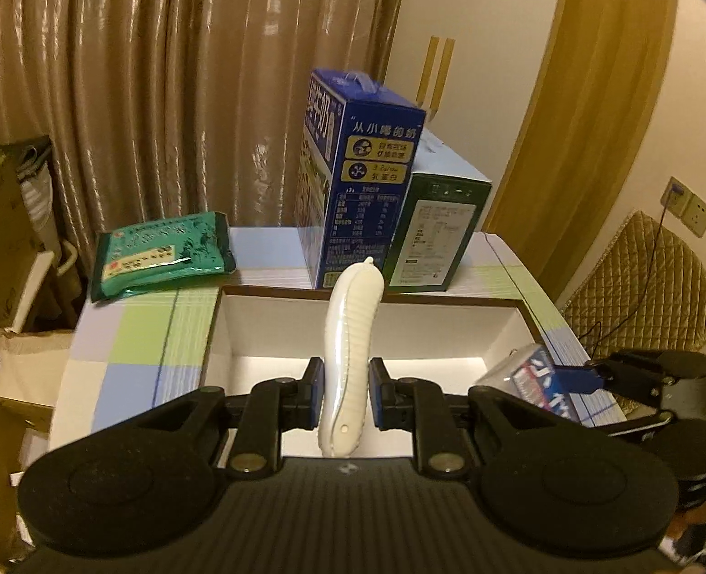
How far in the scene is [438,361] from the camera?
1.356 ft

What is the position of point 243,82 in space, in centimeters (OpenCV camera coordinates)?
(-39.9, -74.8, 102.9)

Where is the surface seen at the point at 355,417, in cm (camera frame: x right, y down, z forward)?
(0.1, 5.2, 12.8)

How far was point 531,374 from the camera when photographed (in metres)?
0.181

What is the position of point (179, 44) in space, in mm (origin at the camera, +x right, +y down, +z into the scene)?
(-582, -816, 808)

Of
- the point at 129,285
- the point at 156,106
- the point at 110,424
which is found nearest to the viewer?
the point at 110,424

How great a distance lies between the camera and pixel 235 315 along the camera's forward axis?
32.4 centimetres

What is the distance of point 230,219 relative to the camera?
135.2 centimetres

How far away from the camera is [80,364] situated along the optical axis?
301mm

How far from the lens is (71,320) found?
3.328 feet

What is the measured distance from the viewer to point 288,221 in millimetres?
1424

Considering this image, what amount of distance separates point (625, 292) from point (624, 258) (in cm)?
9.2

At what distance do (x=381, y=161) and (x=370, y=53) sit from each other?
1057 mm

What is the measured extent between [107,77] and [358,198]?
113.2 cm

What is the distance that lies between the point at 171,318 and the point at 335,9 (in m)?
1.188

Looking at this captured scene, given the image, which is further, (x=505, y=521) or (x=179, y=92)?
(x=179, y=92)

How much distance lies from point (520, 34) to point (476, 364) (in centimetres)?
67.4

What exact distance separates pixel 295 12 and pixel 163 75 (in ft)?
1.677

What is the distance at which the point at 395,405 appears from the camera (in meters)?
0.097

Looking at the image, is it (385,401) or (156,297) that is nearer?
(385,401)

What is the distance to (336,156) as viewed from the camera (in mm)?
337

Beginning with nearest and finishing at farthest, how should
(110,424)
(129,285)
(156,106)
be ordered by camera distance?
(110,424)
(129,285)
(156,106)

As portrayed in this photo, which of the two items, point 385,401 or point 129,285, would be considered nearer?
point 385,401
